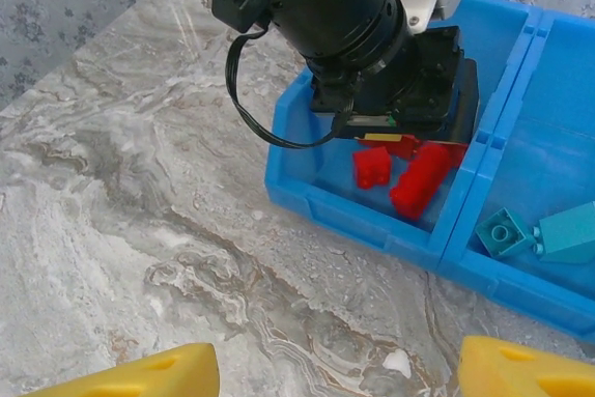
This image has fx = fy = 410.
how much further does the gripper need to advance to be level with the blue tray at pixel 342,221 approx. 21.7 cm
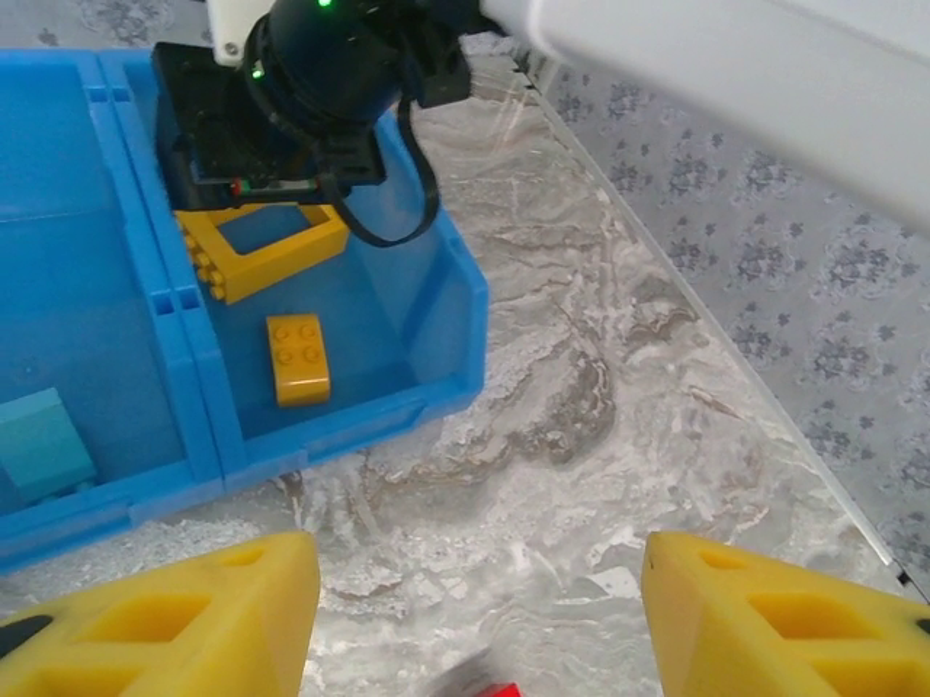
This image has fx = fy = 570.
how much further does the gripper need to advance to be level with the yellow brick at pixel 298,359 approx. 24.7 cm
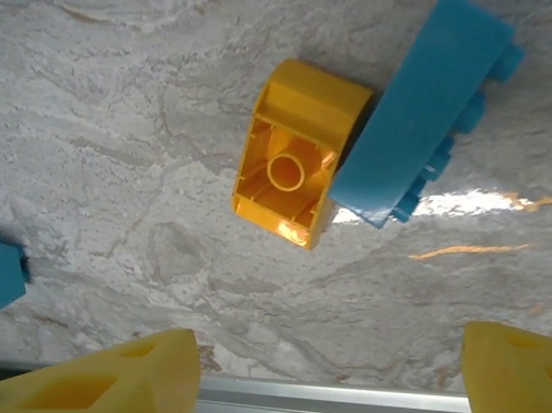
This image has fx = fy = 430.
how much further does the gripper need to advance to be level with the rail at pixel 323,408 approx. 7.1 cm
